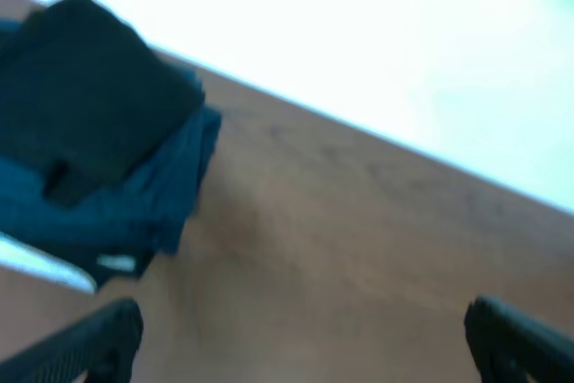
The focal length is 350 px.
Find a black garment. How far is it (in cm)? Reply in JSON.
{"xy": [77, 101], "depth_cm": 34.7}
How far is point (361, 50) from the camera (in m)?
0.592
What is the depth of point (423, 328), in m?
0.522
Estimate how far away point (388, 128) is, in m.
0.731
